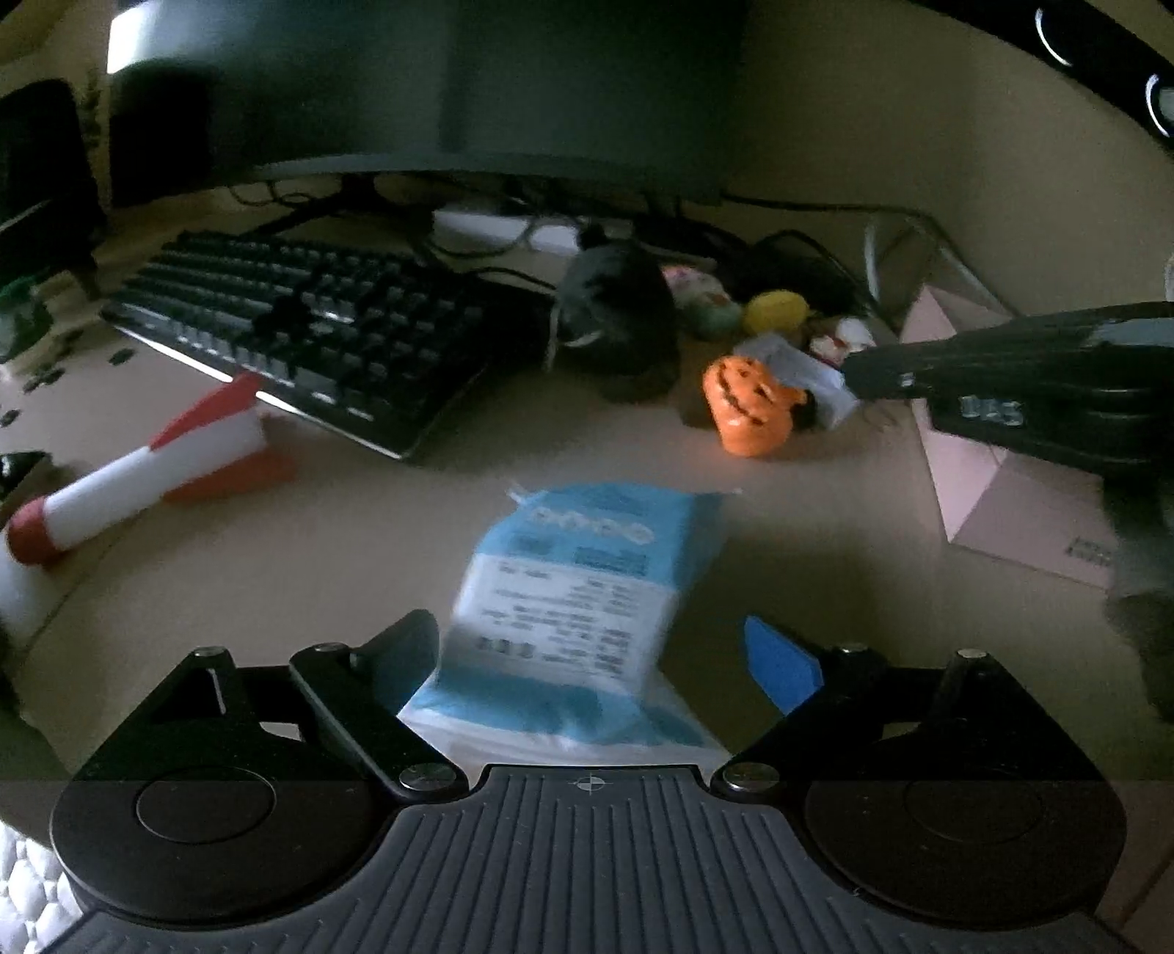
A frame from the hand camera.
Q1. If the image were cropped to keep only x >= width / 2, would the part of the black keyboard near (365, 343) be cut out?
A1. Yes.

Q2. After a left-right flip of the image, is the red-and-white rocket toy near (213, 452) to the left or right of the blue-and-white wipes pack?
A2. Right.

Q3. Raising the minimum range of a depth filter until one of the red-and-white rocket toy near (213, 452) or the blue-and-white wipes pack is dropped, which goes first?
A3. The blue-and-white wipes pack.

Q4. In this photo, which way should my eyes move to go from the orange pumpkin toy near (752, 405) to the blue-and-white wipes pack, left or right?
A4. Left.

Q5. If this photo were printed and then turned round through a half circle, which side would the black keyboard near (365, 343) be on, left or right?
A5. Right.

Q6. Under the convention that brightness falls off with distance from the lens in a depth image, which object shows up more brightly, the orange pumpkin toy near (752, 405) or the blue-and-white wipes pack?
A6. The blue-and-white wipes pack.

